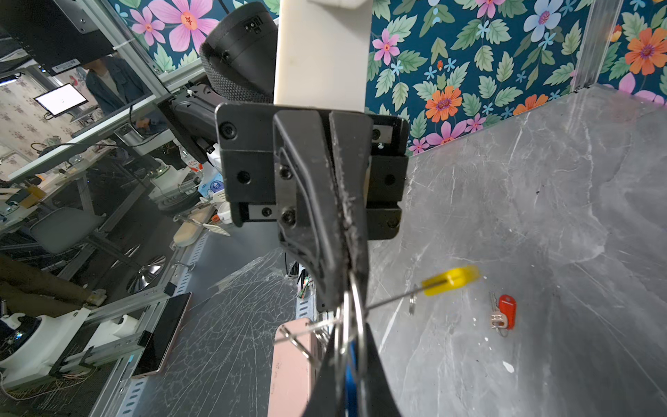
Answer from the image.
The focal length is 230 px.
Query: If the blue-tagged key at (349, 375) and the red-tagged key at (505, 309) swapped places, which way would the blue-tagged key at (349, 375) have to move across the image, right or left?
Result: right
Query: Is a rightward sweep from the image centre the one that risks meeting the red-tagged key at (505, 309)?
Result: yes
